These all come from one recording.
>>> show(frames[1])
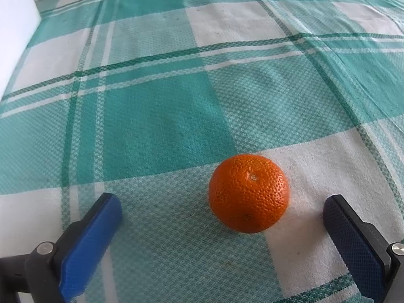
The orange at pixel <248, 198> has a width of 33 millimeters.
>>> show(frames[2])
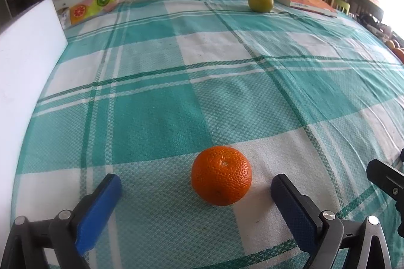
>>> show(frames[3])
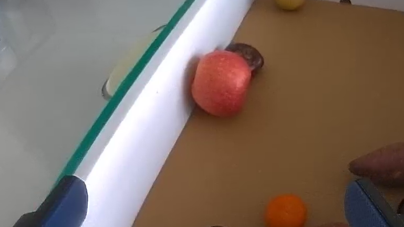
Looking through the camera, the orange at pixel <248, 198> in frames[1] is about 88 millimeters away.
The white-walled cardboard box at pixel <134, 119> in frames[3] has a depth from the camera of 257 millimeters.
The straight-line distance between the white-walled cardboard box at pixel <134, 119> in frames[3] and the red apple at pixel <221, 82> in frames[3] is 94 millimeters.
